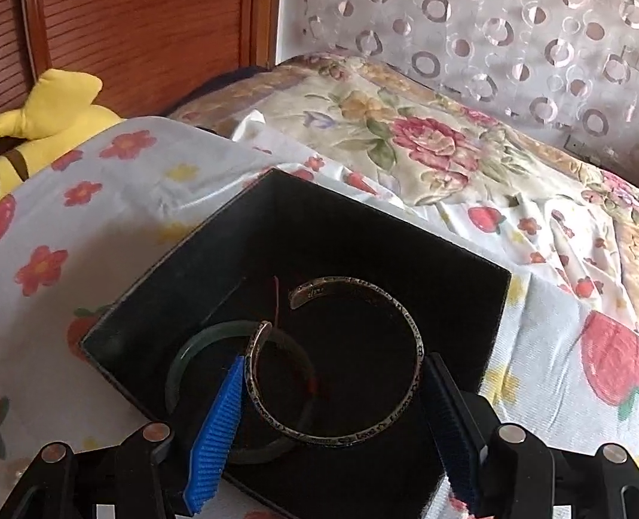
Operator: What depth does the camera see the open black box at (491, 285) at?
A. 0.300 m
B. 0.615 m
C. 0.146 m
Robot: C
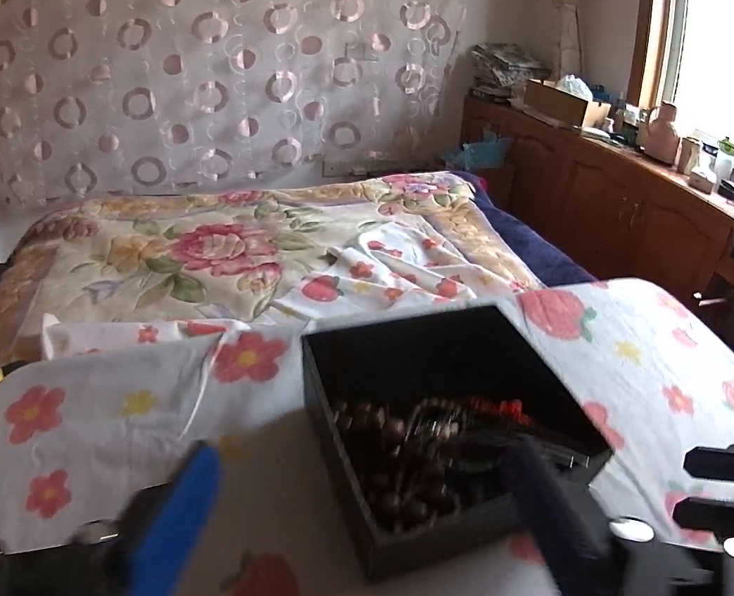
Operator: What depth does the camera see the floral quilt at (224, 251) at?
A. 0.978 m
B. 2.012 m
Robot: A
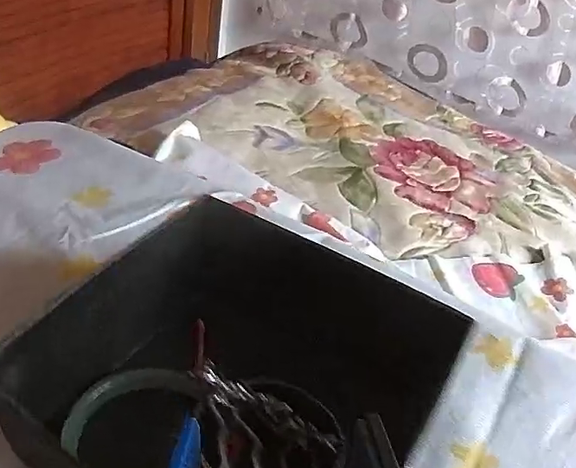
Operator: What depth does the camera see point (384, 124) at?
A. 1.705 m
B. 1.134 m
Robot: B
